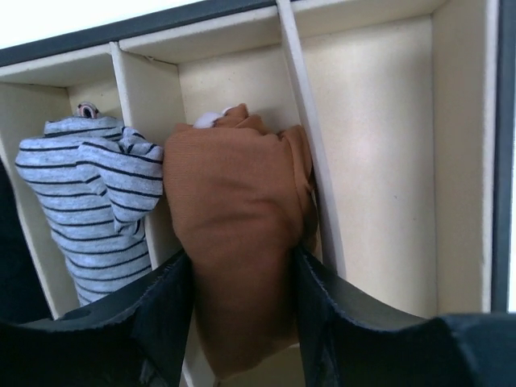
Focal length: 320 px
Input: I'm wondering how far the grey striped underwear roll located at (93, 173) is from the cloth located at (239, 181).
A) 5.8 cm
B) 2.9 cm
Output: A)
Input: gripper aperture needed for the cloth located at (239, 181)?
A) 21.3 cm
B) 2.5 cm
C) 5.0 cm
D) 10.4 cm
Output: C)
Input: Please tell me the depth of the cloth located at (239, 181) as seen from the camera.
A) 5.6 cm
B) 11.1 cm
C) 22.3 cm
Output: B)
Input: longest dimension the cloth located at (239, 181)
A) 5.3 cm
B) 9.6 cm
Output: B)
